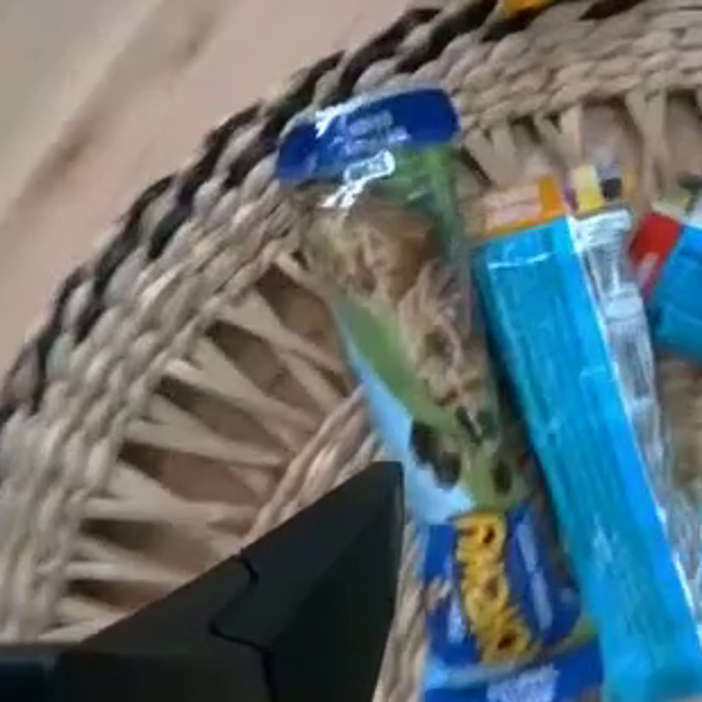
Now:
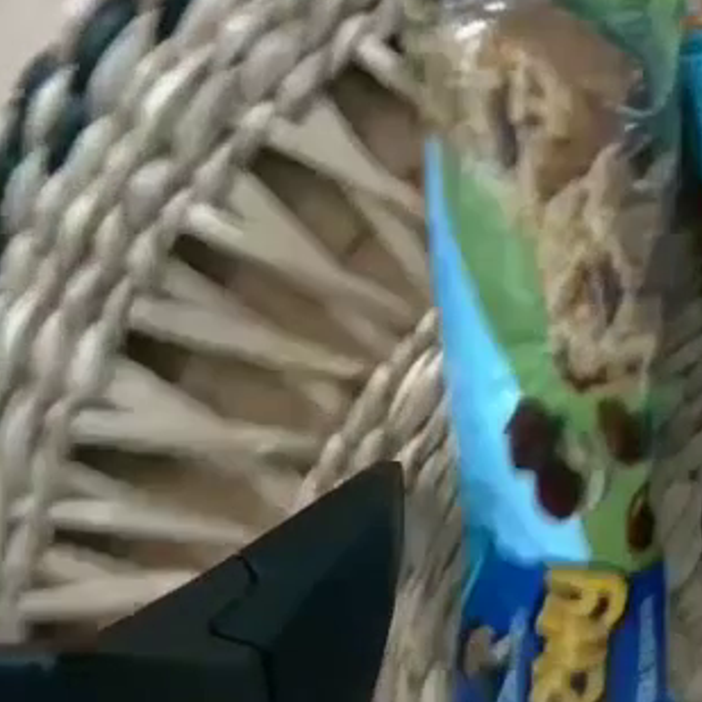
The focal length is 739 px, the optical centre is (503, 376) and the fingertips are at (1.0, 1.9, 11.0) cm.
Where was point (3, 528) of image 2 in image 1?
[33, 583]
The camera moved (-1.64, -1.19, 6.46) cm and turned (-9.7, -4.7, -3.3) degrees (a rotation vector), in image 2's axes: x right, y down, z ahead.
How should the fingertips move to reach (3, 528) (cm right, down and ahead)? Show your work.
In image 1: (33, 583)
Lens distortion: small
With the camera's turn undone = (33, 583) rotated by (9.7, 4.7, 3.3) degrees = (119, 423)
Disparity in x = 119 - 3 = 116 px
Pixels from centre = 119 - 503 = -384 px
Depth = (focal length * move right - pixels from centre * move ahead) / disparity = (739 * (-1.64) - (-384) * 6.46) / 116 = (-1211.96 - (-2480.64)) / 116 = 1268.68 / 116 = 10.9 cm
Right of the camera = (x - centre x) * depth / focal length = (3 - 503) * 10.9 / 739 = -7.4 cm
Down from the camera = (y - centre y) * depth / focal length = (528 - 376) * 10.9 / 739 = 2.2 cm
From the fingertips = (right, down, depth) - fingertips = (-7.4, 2.2, 10.9) - (1.0, 1.9, 11.0) = (-8.4, 0.3, -0.1) cm
Would the fingertips close on that exact spot? no
